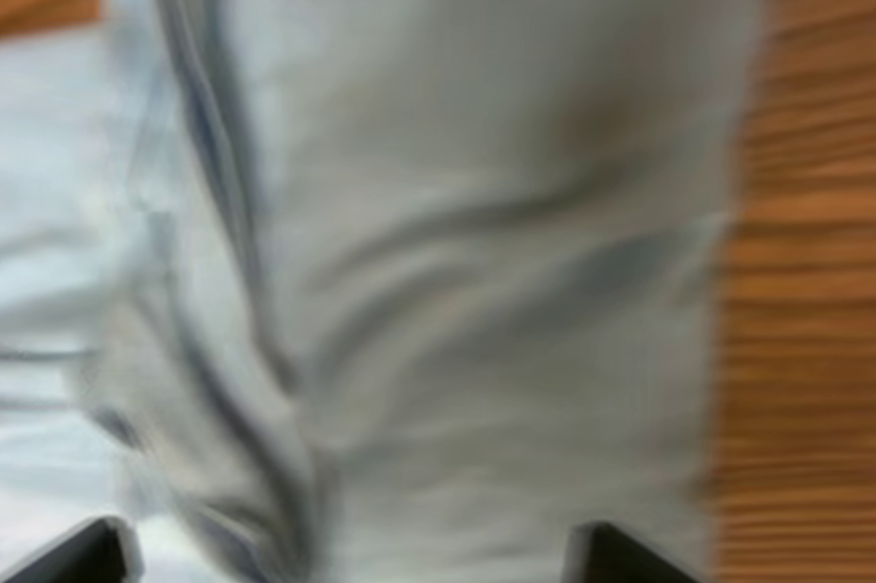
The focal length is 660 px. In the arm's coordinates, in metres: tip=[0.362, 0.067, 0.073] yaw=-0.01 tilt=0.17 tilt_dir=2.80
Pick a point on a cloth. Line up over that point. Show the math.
Cloth: pixel (400, 374)
Where the gripper would land: (402, 336)
Error right in the image ~ 0.000 m
Error up in the image ~ -0.011 m
Image right, in the arm's axes = (cos(yaw), sin(yaw)) = (cos(-0.01), sin(-0.01)) = (1.000, -0.010)
Image up, in the arm's axes = (-sin(yaw), cos(yaw)) = (0.010, 1.000)
Move = error right * image right + error up * image up = 0.000 * (1.000, -0.010) + (-0.011) * (0.010, 1.000) = (0.000, -0.011) m
New position = tip + move = (0.362, 0.067) + (0.000, -0.011) = (0.362, 0.056) m
Length of the move = sqrt(0.000**2 + (-0.011)**2) = 0.011 m
Lined up before moving (within 0.02 m)? 0.011 < 0.02, so yes
